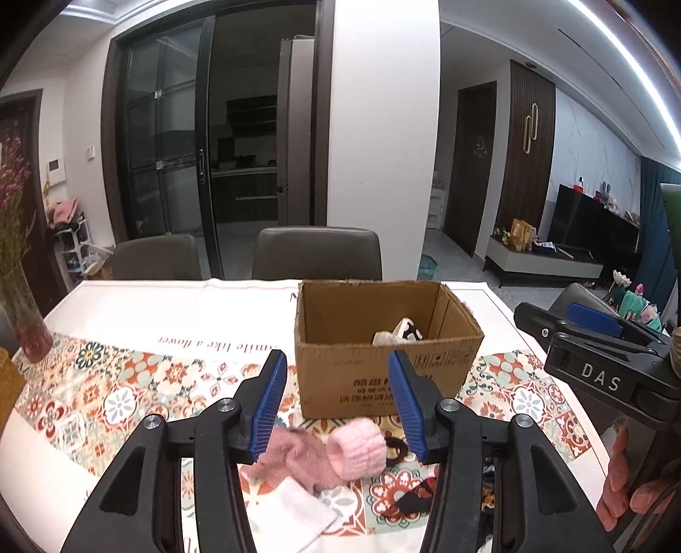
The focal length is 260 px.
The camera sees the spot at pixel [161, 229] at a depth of 1.52 m.
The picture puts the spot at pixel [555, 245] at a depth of 2.19 m.
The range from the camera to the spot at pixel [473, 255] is 2.75 m.
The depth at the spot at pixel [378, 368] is 0.29 m.
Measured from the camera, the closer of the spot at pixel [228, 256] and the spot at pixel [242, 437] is the spot at pixel [242, 437].
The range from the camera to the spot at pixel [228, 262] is 2.40 m.
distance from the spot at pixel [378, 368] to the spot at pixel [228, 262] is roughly 2.42 m
